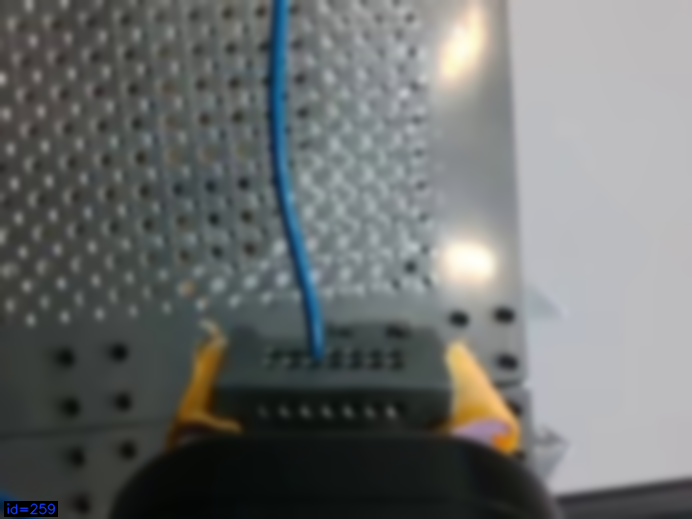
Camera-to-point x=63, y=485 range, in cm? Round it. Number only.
39
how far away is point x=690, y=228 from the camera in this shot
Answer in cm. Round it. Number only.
44
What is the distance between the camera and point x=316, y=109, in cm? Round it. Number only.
40
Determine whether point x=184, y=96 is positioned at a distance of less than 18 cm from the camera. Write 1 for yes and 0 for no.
0
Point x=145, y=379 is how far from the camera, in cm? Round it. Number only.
39
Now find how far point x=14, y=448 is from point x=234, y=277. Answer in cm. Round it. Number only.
17
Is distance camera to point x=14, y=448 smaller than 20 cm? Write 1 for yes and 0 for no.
0
